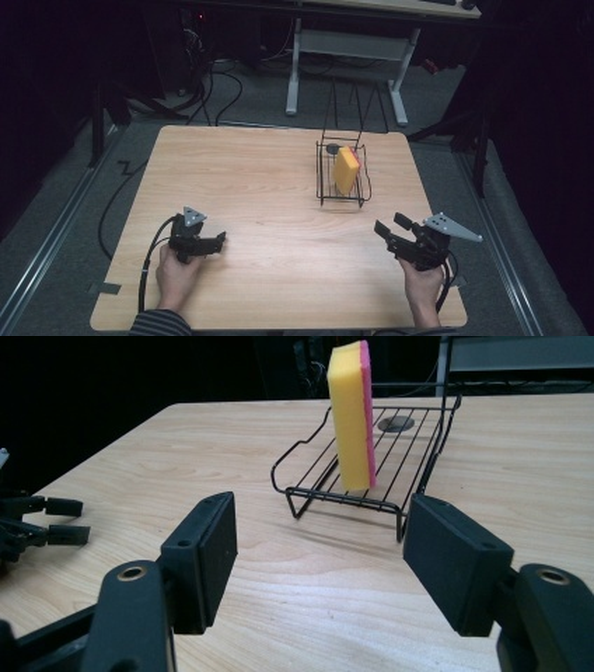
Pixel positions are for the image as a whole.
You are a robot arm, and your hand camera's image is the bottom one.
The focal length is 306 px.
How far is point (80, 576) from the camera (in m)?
0.33
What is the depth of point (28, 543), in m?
0.32
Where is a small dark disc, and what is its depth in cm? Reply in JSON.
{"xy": [397, 423], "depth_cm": 42.3}
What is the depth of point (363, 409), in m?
0.23
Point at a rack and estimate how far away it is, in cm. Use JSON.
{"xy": [412, 441], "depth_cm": 37.7}
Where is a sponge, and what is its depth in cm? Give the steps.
Location: (348, 413)
Edges: (333, 416), (372, 414)
Apparent span = sqrt((372 - 333)**2 + (416 - 414)**2) = 39 px
Physical span ~ 3.0 cm
Depth = focal length * physical span / apparent span = 306 * 3.0 / 39 = 23.5 cm
